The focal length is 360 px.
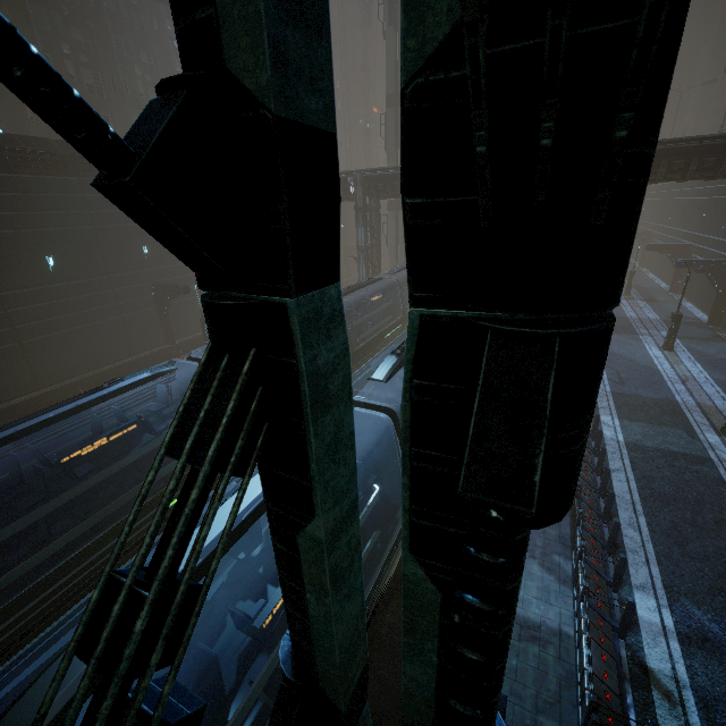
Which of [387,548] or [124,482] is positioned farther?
[124,482]

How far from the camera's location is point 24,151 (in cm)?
2053

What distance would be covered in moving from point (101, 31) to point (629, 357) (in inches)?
1931

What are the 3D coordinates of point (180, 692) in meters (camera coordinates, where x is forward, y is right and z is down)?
(1.40, -0.70, 1.27)

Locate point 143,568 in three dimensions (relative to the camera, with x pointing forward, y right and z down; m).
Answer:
(1.29, -0.78, 0.73)

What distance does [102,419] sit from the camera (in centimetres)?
1866

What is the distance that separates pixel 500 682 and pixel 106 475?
10602 millimetres

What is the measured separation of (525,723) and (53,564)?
34.9 feet

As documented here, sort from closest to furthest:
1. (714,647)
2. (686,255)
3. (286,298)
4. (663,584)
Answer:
(286,298) < (714,647) < (663,584) < (686,255)

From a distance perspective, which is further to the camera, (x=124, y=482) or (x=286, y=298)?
(x=124, y=482)

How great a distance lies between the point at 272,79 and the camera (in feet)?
3.18

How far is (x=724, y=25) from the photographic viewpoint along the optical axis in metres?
77.8

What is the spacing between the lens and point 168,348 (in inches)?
1117

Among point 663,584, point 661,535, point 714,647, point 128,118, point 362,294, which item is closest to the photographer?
point 714,647

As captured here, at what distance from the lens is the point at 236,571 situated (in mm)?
6652

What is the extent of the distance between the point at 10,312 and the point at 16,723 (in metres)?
24.7

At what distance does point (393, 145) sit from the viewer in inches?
1394

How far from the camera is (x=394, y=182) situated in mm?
27406

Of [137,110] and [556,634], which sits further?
[137,110]

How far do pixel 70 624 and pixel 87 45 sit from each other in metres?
44.0

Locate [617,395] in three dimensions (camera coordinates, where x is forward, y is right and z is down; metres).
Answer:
(18.69, 13.11, 1.66)

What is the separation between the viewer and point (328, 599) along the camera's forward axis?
1774 millimetres

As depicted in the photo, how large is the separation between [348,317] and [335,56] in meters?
64.9
